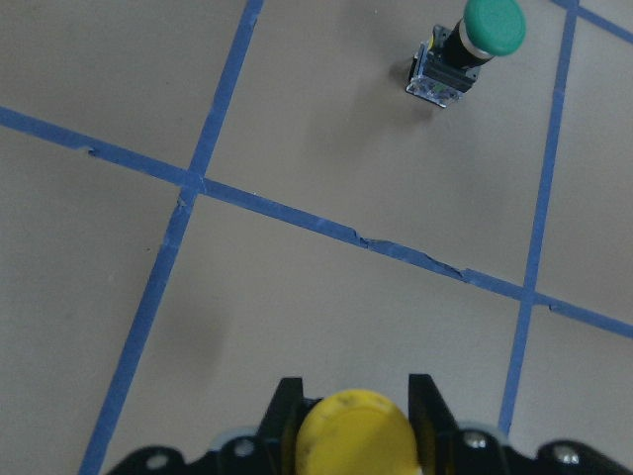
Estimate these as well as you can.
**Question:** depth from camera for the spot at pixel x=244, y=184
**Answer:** 278 mm

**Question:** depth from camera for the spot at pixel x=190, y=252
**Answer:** 264 mm

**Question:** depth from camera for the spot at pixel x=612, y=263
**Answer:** 344 mm

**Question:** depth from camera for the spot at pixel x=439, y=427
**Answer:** 122 mm

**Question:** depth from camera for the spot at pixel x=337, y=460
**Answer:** 134 mm

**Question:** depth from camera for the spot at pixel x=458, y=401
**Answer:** 296 mm

